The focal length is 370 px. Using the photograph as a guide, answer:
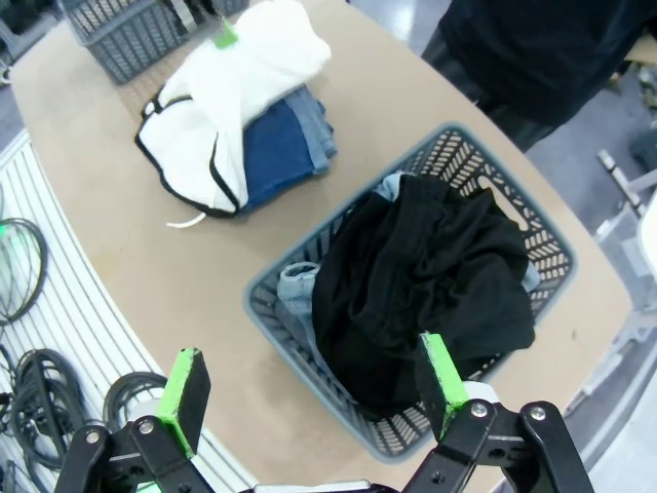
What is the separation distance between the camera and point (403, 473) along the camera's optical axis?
419 millimetres

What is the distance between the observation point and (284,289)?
0.37 meters

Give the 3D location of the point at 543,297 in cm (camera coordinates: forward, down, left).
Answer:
(36.5, 4.8, -23.7)

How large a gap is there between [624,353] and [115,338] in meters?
1.97

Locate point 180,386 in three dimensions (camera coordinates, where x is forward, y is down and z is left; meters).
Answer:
(0.106, 0.041, 0.047)

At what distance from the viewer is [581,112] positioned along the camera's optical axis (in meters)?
1.59

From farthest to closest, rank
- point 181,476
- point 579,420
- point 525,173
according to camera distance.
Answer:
1. point 579,420
2. point 525,173
3. point 181,476

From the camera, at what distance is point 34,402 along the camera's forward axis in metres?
0.51

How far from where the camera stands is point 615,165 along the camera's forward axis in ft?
4.91

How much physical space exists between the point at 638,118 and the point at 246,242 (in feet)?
8.16

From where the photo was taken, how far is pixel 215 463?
0.54 m

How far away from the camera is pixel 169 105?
0.46 metres

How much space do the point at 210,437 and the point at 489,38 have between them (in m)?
0.83

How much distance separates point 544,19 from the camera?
42.3 centimetres

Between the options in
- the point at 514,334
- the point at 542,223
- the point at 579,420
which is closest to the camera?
the point at 514,334

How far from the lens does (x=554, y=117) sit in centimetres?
61.9

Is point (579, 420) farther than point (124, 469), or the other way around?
point (579, 420)

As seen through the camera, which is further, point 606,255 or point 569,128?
point 569,128

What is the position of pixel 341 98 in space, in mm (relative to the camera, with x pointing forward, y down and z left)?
(522, -231, -18)

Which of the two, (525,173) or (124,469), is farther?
(525,173)

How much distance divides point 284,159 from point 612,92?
2.33m

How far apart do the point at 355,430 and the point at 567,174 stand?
5.615ft

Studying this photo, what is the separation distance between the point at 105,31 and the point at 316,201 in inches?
15.96
